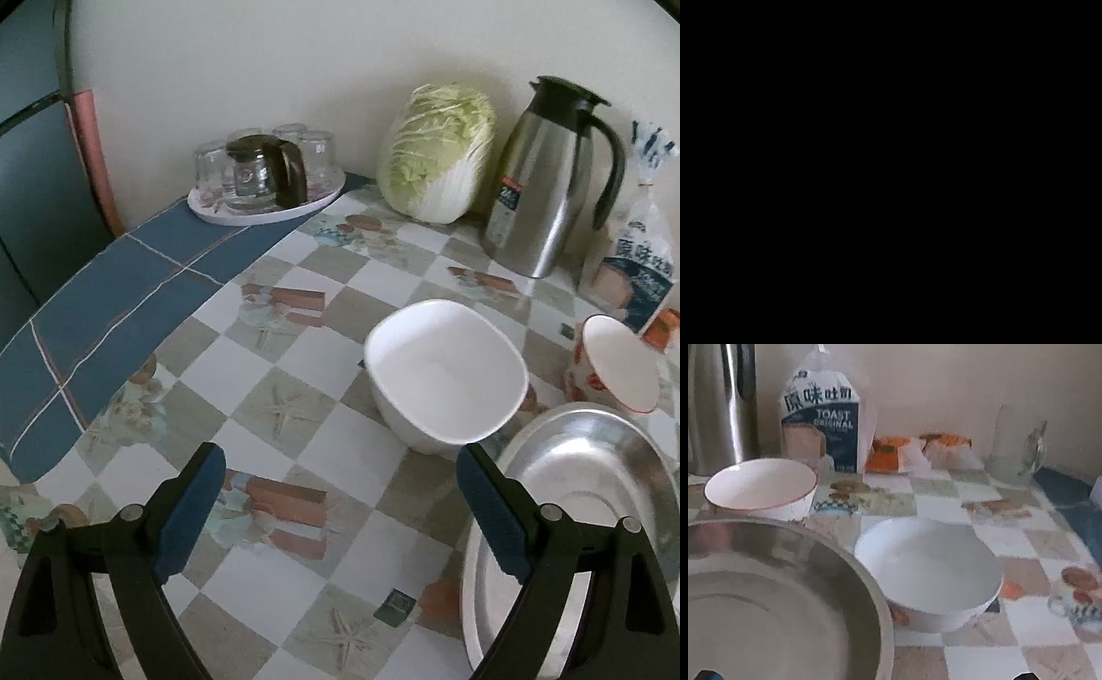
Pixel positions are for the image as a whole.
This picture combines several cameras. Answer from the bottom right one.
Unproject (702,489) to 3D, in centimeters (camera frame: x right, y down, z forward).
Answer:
(-26.5, -4.0, 43.8)

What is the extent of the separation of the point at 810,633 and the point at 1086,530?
418 millimetres

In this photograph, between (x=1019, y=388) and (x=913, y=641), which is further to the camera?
(x=1019, y=388)

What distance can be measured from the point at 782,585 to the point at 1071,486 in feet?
1.758

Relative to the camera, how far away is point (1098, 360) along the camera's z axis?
55.5 cm

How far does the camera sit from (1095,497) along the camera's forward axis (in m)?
0.550

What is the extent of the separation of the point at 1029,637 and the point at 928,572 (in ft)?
0.351

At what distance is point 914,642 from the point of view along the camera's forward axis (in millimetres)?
259

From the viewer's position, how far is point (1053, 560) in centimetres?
38.2

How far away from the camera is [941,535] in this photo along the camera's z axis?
30.7cm

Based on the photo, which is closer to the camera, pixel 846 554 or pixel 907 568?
pixel 846 554

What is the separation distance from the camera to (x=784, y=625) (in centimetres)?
22.3

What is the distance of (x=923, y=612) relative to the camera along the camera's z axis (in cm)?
21.4

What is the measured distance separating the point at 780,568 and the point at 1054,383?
1.900ft

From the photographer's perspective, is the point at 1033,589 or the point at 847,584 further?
the point at 1033,589

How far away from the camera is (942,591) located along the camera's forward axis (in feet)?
0.903

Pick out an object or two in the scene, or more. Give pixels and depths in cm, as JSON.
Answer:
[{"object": "steel basin", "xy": [713, 639], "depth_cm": 20.2}, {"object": "round white bowl", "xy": [929, 570], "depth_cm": 29.3}]

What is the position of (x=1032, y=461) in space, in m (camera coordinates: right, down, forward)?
(0.215, -0.084, 0.519)
